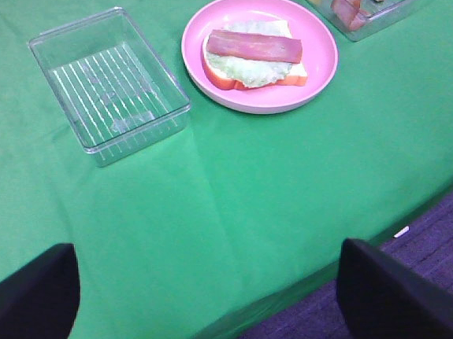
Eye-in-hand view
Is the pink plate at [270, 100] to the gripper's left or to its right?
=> Right.
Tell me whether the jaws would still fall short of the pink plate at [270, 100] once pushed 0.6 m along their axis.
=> No.
